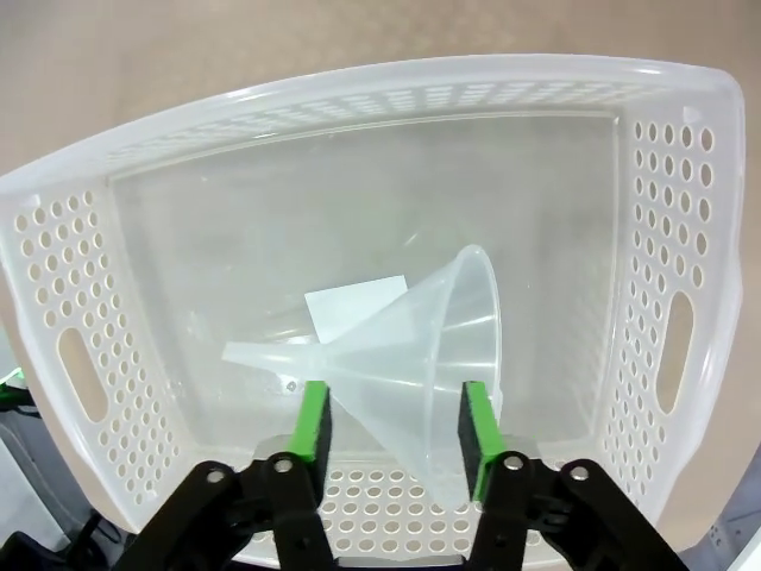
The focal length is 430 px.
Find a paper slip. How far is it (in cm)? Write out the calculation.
Location: (358, 301)
Opposite edges: (312, 319), (405, 293)
Size in pixels = sqrt((405 - 312)^2 + (319 - 293)^2) = 97 px
Physical size ≈ 4.9 cm
Distance from the camera = focal length * physical size / size in pixels = 430 * 4.9 / 97 = 21.7 cm
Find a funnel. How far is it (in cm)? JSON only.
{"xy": [417, 333], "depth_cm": 21.2}
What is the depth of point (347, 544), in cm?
19.5
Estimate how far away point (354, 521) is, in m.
0.207
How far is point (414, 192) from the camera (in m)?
0.189
